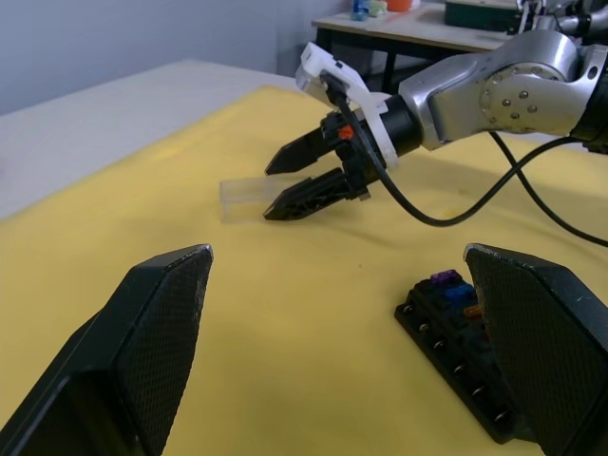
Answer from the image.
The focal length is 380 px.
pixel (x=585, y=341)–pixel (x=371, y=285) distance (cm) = 23.0
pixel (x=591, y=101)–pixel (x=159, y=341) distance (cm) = 31.2
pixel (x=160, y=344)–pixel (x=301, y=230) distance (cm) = 27.0
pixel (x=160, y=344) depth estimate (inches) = 2.7
